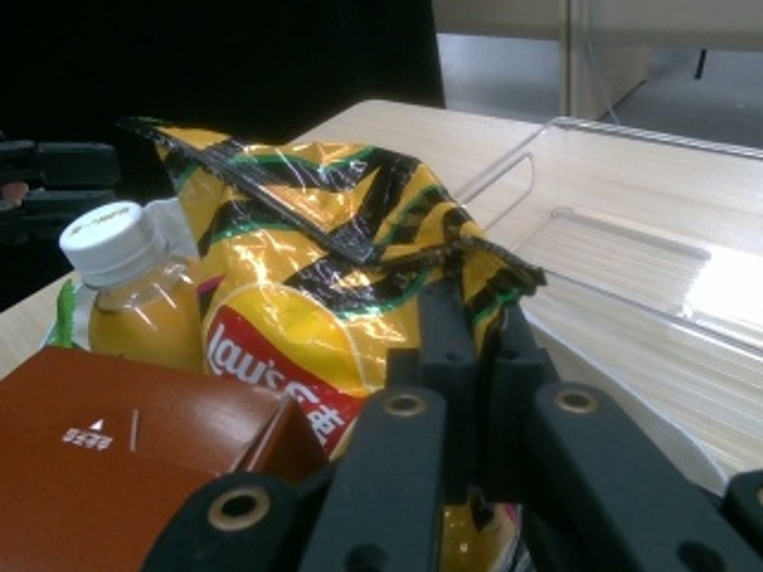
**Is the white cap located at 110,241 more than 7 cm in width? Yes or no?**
no

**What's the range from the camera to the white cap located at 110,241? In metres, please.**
About 0.170 m from the camera.

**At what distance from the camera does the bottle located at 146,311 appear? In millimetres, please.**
Depth: 184 mm.

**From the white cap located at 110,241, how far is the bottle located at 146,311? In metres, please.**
About 0.028 m.

